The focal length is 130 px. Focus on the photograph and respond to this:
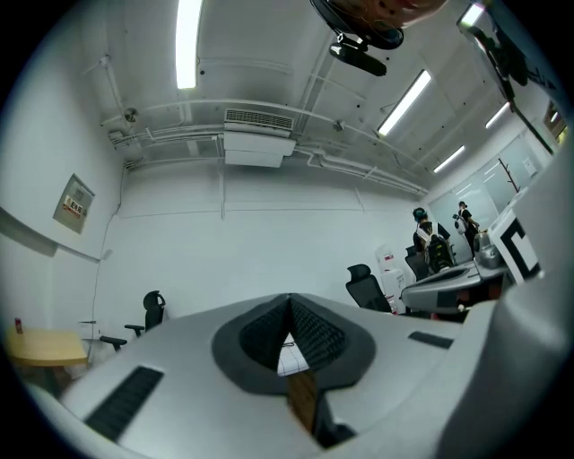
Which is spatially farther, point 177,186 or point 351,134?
point 351,134

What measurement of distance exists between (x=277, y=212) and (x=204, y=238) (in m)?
0.988

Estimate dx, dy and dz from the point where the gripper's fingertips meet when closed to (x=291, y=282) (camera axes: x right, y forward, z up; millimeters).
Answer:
(38, 1405, -600)

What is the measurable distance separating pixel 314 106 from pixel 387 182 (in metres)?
2.292

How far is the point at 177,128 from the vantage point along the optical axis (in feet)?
3.876

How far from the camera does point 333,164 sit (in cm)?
200.4

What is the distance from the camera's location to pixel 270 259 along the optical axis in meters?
1.556

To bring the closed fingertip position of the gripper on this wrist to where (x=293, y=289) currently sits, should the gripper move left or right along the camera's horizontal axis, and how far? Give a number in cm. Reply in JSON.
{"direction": "right", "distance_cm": 6.9}

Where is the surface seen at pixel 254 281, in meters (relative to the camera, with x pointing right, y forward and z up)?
(-0.362, 1.404, -0.593)

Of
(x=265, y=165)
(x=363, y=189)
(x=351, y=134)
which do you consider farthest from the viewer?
(x=363, y=189)

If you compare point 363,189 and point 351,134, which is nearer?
point 351,134

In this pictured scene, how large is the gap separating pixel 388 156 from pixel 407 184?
94.8 cm

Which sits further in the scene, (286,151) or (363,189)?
(363,189)

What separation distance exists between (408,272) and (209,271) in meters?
3.574

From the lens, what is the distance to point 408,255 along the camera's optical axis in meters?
1.844

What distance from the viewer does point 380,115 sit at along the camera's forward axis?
1784 millimetres

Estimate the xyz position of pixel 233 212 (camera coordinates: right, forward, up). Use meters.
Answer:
(-0.684, 1.649, 0.187)

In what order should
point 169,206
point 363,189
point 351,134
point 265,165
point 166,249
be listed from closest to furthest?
point 166,249 → point 169,206 → point 265,165 → point 351,134 → point 363,189

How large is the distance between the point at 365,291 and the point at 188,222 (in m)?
2.135

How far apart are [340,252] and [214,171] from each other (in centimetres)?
222.8

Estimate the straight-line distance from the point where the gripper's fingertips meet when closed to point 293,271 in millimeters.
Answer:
1548

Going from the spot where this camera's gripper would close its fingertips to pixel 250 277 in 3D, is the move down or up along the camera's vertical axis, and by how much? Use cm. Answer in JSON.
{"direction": "down", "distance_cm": 50.0}

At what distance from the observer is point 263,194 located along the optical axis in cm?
189.5

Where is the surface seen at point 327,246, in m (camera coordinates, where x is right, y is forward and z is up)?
(0.578, 1.858, -0.279)

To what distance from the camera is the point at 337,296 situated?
160.5cm

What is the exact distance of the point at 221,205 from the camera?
1.625 meters

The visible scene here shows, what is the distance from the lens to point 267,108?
59.98 inches
